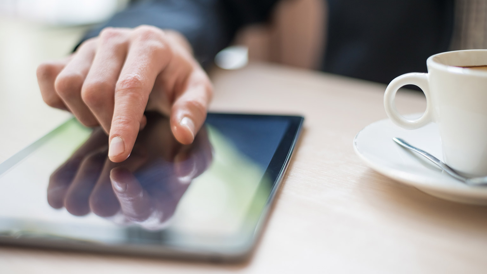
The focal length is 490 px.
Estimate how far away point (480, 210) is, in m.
0.291
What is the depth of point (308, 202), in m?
0.308
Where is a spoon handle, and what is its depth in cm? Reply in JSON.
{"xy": [431, 159], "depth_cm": 32.2}
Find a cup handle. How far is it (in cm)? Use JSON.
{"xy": [391, 100], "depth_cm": 33.1}
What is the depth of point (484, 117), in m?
0.288
